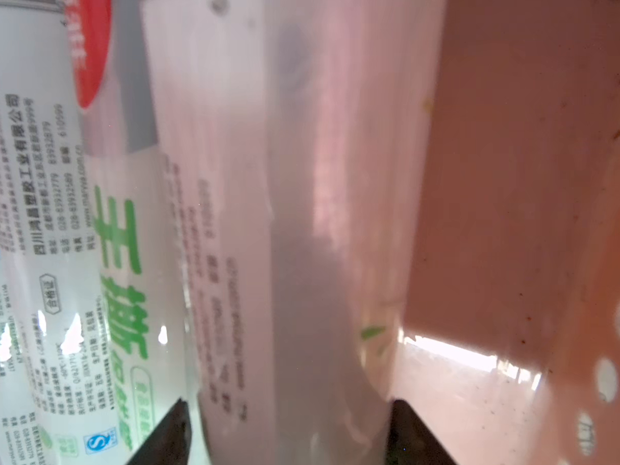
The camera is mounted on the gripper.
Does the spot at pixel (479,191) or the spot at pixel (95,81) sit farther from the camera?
spot at pixel (479,191)
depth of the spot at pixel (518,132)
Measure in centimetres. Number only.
9.4
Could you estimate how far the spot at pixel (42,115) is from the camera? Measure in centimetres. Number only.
8.9
